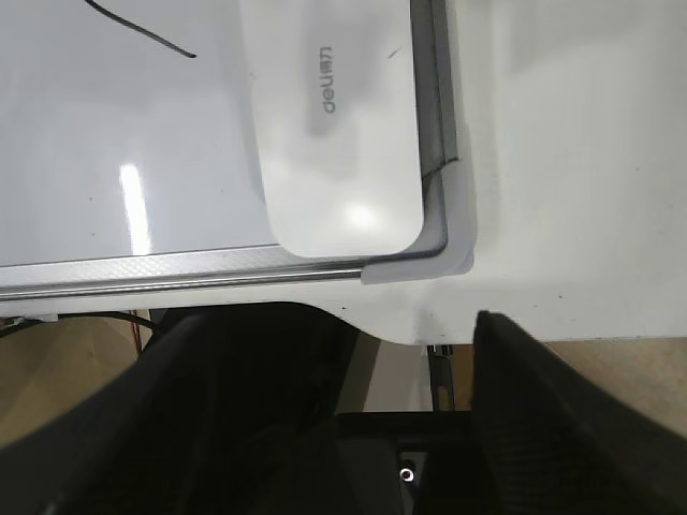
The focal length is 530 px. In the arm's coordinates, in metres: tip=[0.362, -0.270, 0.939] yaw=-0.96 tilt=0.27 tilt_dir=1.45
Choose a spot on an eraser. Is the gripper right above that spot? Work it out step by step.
Eraser: pixel (338, 119)
Going straight down, the gripper lands at: (380, 251)
Error right in the picture ~ -0.016 m
Error up in the picture ~ 0.049 m
Picture right, in the arm's axes = (cos(yaw), sin(yaw)) = (cos(-0.96), sin(-0.96)) = (0.574, -0.819)
Picture up, in the arm's axes = (-sin(yaw), cos(yaw)) = (0.819, 0.574)
Move = error right * picture right + error up * picture up = -0.016 * (0.574, -0.819) + 0.049 * (0.819, 0.574) = (0.031, 0.041) m
New position = tip + move = (0.362, -0.270) + (0.031, 0.041) = (0.393, -0.229) m
Distance to move = sqrt(0.031**2 + 0.041**2) = 0.051 m
Lined up (within 0.02 m)? 0.051 >= 0.02, so no
